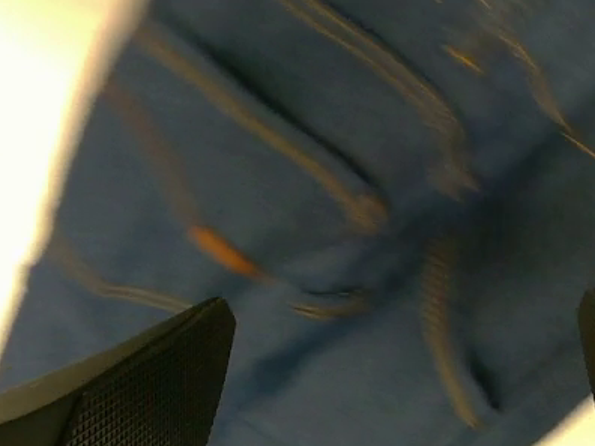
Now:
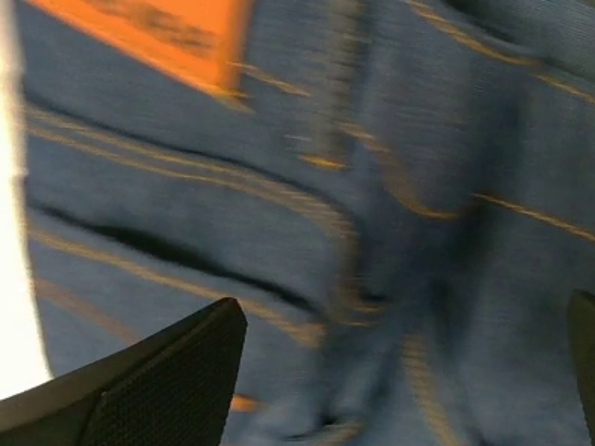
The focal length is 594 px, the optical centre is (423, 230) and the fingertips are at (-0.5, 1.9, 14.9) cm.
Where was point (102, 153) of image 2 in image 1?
out of view
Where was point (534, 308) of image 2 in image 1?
[563, 228]
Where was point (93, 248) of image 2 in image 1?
[195, 68]
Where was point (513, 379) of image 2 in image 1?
[521, 291]
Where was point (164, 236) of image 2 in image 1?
[271, 77]
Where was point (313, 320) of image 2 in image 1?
[374, 196]
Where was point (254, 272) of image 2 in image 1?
[336, 138]
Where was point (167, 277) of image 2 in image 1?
[248, 116]
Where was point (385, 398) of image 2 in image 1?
[400, 284]
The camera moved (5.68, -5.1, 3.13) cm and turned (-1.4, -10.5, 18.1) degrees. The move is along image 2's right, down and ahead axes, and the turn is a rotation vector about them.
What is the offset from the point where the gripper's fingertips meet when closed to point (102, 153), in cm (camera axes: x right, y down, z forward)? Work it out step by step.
Match in image 1: out of view, so can't triangulate
Estimated depth ≈ 19.5 cm
Right of the camera ≈ -10.7 cm
Down from the camera ≈ -2.6 cm
From the fingertips = (right, down, depth) - fingertips = (-10.7, -2.6, 19.5) - (-0.5, 1.9, 14.9) = (-10.2, -4.5, 4.6) cm
Between the fingers? no
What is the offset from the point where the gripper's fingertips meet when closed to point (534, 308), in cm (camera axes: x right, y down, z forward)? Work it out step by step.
Match in image 1: (563, 228)
Lens distortion: small
With the camera's turn undone = (563, 228) rotated by (1.4, 10.5, -18.1) degrees = (672, 149)
Shift in y = 149 - 308 = -159 px
Pixels from centre = 149 - 230 = -81 px
Depth = (focal length * move down - pixels from centre * move ahead) / shift = (594 * (-5.1) - (-81) * 3.13) / (-159) = (-3029.4 - (-253.53)) / (-159) = -2775.87 / (-159) = 17.5 cm
Right of the camera = (x - centre x) * depth / focal length = (534 - 423) * 17.5 / 594 = 3.3 cm
Down from the camera = (y - centre y) * depth / focal length = (308 - 230) * 17.5 / 594 = 2.3 cm
From the fingertips = (right, down, depth) - fingertips = (3.3, 2.3, 17.5) - (-0.5, 1.9, 14.9) = (3.8, 0.4, 2.6) cm
Between the fingers? no
